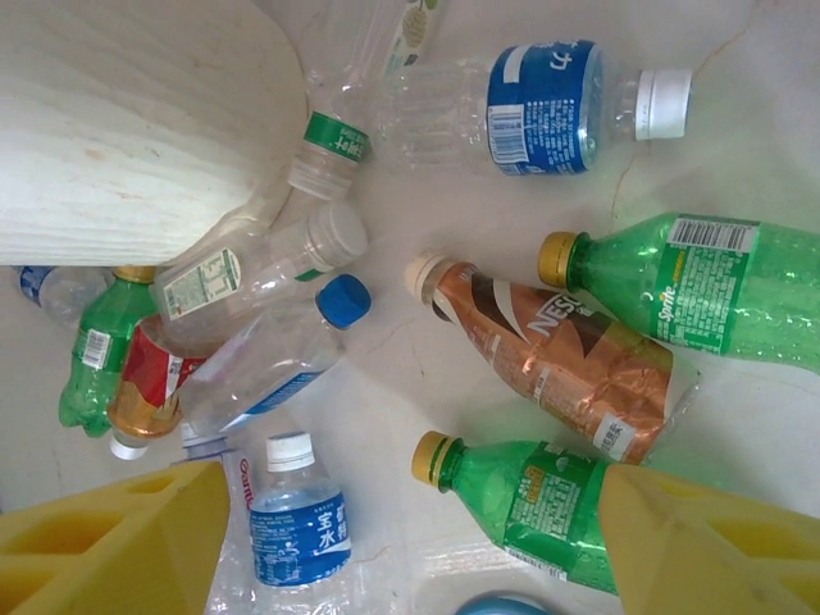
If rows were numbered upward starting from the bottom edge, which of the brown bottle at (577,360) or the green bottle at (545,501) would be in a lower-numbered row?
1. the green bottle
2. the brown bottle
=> 1.
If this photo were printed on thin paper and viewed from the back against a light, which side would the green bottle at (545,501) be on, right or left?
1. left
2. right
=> 1.
